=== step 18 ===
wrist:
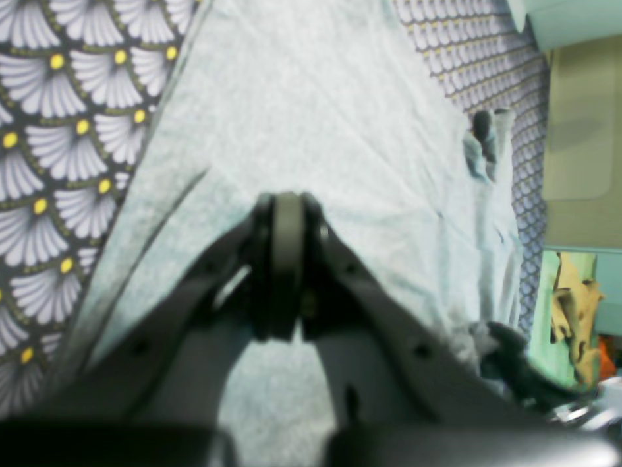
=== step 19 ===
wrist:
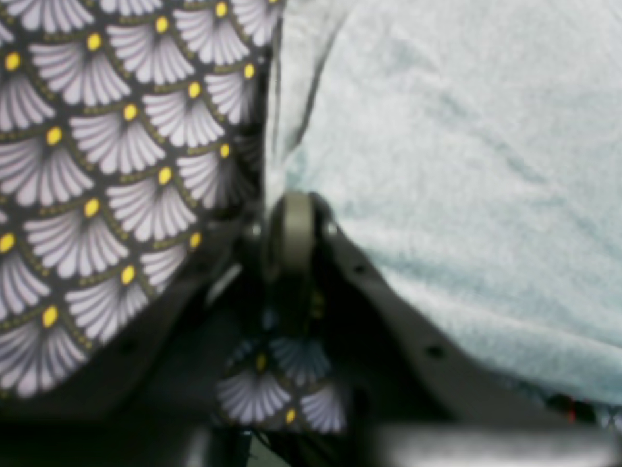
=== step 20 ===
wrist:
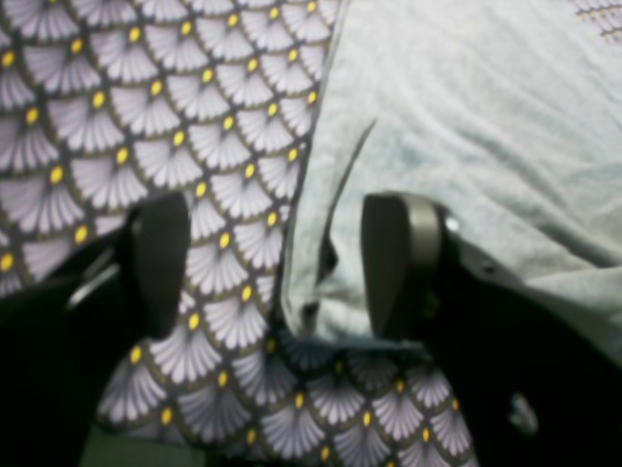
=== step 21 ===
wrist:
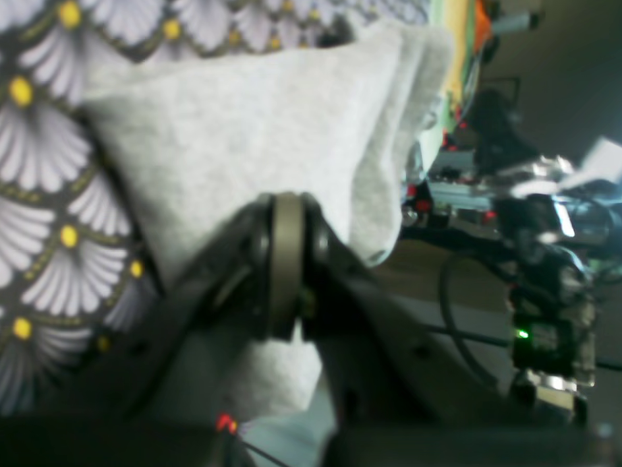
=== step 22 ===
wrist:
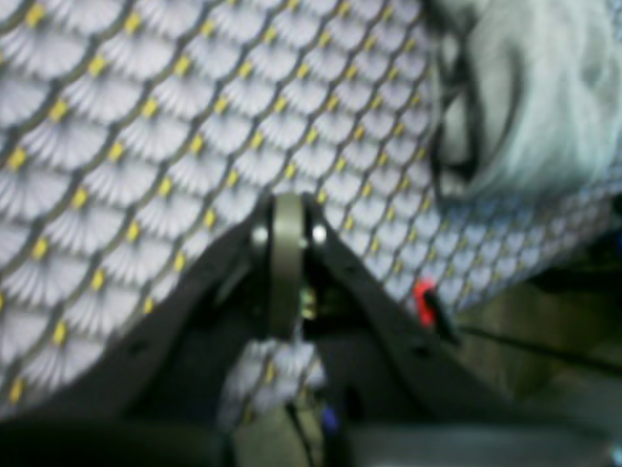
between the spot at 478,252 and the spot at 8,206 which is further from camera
The spot at 478,252.
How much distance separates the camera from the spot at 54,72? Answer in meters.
0.150 meters.
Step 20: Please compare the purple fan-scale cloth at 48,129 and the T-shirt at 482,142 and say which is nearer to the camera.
The purple fan-scale cloth.
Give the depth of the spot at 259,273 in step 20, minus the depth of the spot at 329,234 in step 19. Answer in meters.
0.077 meters.
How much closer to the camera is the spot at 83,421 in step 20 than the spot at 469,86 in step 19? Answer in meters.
0.140 meters.
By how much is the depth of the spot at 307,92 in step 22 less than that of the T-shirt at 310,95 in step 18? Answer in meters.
0.039 meters.
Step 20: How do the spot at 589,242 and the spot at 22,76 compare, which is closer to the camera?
The spot at 22,76.
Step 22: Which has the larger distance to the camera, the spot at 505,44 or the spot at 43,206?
The spot at 505,44.
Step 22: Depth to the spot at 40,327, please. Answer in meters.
0.151 meters.
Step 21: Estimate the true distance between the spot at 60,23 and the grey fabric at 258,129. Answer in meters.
0.077 meters.
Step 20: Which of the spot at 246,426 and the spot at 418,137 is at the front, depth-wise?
The spot at 246,426.
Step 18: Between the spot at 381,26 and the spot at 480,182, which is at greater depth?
The spot at 480,182.
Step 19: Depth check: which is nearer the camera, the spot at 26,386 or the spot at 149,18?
The spot at 26,386.
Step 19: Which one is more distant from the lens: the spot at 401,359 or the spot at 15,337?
The spot at 15,337.
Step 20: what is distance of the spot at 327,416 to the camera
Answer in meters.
0.177 meters.
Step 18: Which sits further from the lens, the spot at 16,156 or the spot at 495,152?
The spot at 495,152.
